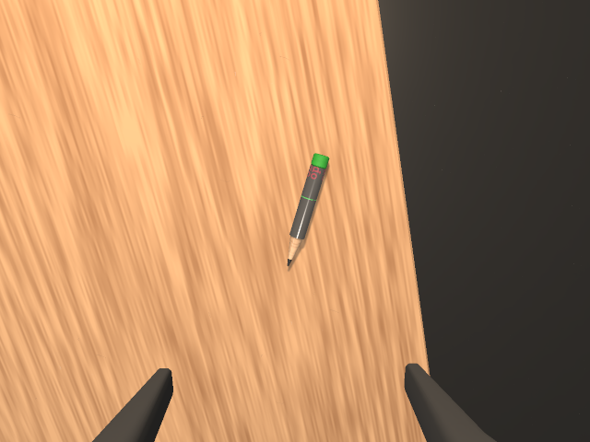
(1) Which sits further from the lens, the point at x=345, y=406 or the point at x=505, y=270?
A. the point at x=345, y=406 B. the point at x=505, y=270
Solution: B
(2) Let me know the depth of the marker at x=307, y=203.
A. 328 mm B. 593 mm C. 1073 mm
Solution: A
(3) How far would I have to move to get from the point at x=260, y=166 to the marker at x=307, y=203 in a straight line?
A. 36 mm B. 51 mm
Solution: B
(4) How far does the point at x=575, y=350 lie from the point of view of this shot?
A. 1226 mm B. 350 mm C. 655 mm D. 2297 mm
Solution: A
